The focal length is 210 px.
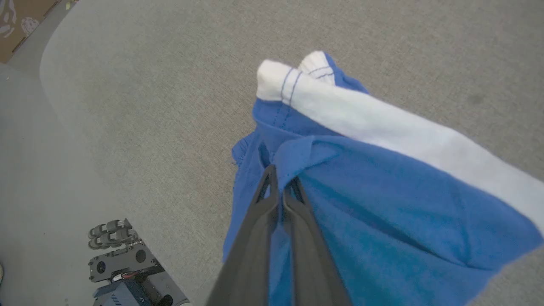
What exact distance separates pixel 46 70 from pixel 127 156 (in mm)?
232

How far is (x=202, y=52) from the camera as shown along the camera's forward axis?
221mm

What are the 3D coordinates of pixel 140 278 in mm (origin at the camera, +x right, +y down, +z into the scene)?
(-264, 255, 416)

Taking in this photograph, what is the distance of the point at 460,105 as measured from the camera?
0.15 metres

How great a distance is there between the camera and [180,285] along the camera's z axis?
0.609 ft

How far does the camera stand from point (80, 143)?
24.8 centimetres

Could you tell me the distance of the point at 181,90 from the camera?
0.22 m

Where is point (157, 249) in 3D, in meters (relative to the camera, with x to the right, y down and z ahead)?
(-0.108, 0.092, 0.197)

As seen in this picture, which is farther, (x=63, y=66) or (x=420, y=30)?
(x=63, y=66)

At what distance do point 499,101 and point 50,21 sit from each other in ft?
5.68

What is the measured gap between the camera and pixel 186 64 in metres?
0.22

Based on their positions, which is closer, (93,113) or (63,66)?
(93,113)

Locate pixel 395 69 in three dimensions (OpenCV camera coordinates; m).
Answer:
(0.102, -0.068, 0.171)

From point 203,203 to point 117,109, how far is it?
0.521 feet

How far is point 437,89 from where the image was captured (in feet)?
0.53

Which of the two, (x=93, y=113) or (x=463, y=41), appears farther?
(x=93, y=113)

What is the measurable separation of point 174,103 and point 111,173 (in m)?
0.10

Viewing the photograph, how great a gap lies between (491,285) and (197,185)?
0.23 meters

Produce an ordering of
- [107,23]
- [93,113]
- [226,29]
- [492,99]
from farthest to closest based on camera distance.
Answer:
[107,23] > [93,113] > [226,29] > [492,99]

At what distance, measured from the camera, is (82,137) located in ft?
0.81

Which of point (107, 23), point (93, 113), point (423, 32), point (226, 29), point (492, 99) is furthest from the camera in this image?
point (107, 23)

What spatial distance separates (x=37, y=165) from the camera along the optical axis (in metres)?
0.80

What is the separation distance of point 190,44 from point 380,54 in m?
0.19
